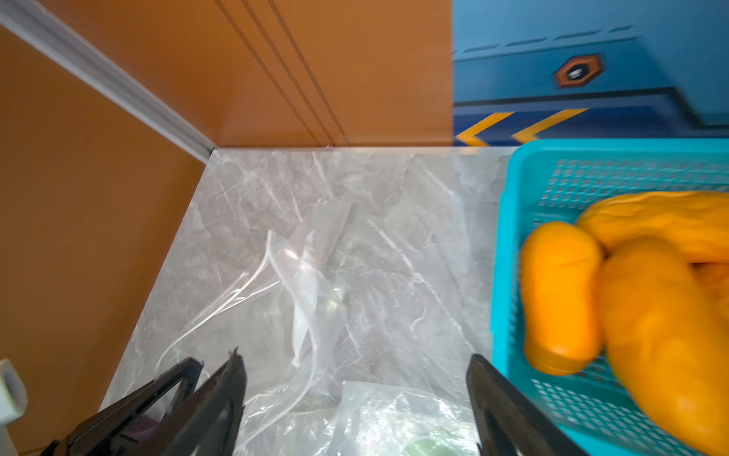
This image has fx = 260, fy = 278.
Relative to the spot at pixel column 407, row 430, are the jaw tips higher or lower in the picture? higher
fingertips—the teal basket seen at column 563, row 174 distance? 328 millimetres
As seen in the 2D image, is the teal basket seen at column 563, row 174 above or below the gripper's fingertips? above
